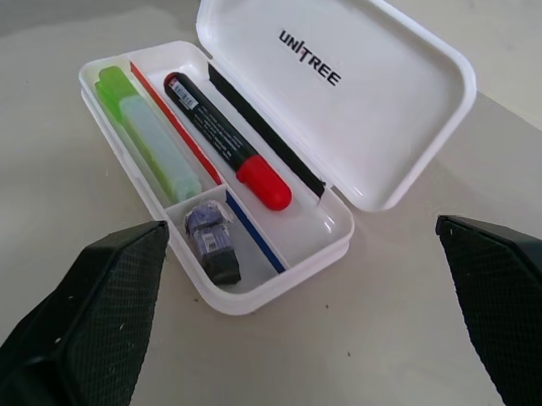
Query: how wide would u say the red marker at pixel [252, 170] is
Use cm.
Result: Approximately 1.7 cm
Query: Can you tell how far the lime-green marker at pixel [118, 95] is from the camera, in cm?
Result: Approximately 23.7 cm
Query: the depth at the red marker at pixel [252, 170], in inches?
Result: Approximately 8.9 in
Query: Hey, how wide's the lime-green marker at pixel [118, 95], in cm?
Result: Approximately 1.8 cm
